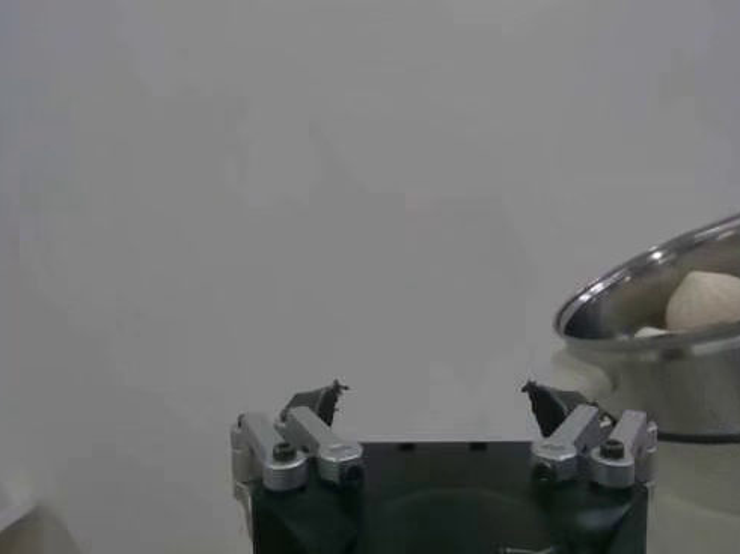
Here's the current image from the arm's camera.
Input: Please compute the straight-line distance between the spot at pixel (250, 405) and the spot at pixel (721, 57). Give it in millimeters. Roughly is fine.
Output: 780
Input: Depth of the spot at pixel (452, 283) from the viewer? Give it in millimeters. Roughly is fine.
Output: 649
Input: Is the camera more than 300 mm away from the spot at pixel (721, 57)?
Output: Yes.
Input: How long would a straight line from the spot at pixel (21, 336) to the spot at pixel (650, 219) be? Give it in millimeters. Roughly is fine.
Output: 856
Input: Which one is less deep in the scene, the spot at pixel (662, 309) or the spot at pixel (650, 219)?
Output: spot at pixel (662, 309)
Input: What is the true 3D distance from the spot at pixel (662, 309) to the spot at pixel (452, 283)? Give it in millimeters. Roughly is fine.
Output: 261
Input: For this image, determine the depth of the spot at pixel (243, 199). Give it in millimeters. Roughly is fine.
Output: 661
